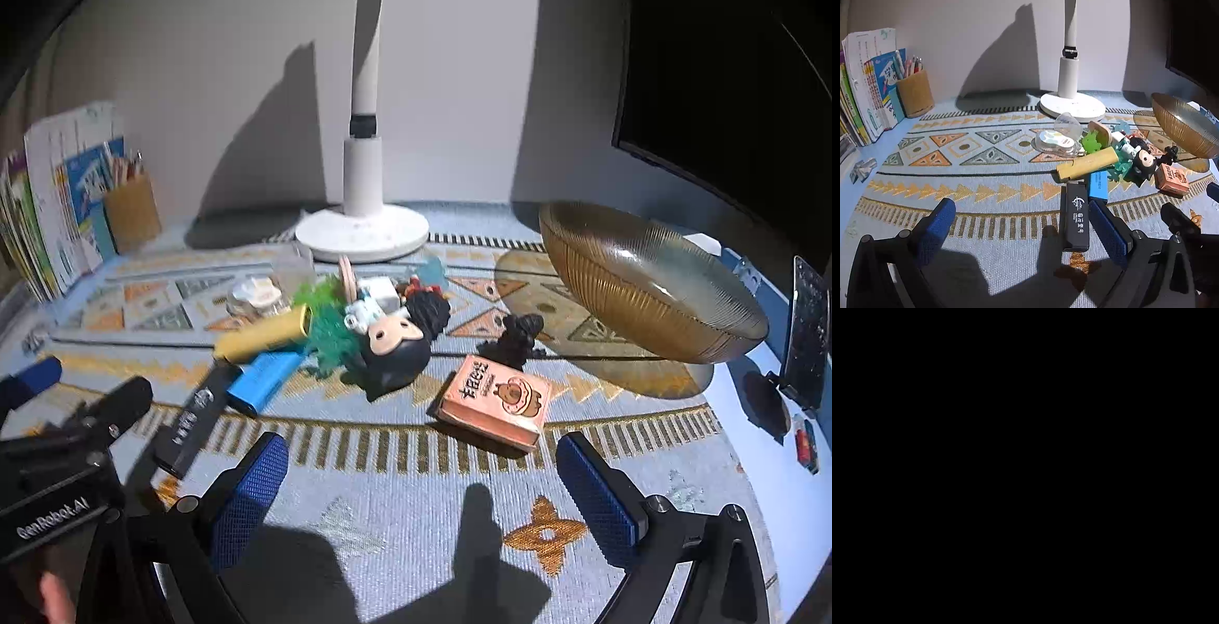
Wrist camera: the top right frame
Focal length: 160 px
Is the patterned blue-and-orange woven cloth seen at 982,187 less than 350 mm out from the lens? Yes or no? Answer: yes
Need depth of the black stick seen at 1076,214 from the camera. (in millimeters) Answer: I'd say 147 mm.
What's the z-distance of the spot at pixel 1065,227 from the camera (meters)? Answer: The depth is 0.140 m.
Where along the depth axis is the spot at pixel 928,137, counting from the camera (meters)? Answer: Approximately 0.279 m.
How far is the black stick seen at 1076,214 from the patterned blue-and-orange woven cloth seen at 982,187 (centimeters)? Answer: My estimate is 11.2 cm.
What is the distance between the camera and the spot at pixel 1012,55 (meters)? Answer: Estimated at 0.368 m.
